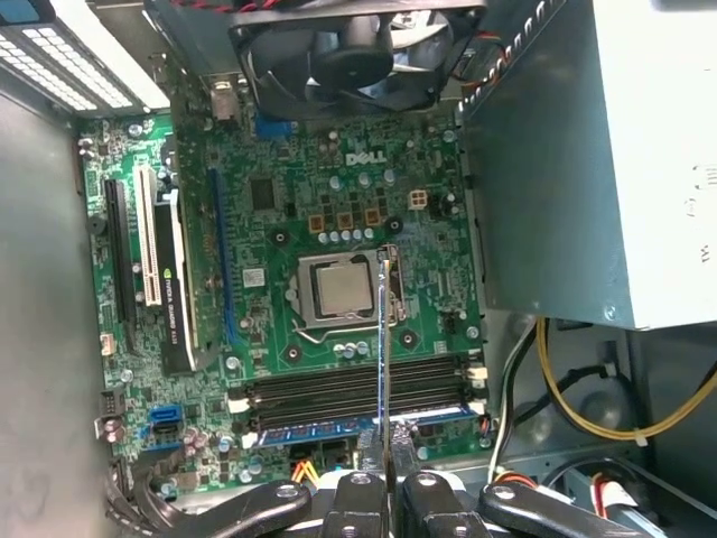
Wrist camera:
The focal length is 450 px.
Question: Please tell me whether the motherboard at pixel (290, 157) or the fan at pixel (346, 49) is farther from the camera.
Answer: motherboard

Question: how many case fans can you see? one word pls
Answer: One

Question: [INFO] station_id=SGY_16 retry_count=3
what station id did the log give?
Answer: SGY_16

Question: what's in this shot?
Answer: A look inside an open desktop PC case, with a green motherboard, an exposed CPU socket, a fan and a metal box at the side, and a gripper reaching in from the bottom edge.

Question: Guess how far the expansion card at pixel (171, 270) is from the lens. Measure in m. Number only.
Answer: 0.21

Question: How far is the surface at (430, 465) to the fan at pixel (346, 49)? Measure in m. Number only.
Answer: 0.26

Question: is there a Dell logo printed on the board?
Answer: Yes, the board has a Dell logo on it.

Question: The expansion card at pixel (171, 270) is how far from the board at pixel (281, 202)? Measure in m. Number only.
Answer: 0.10

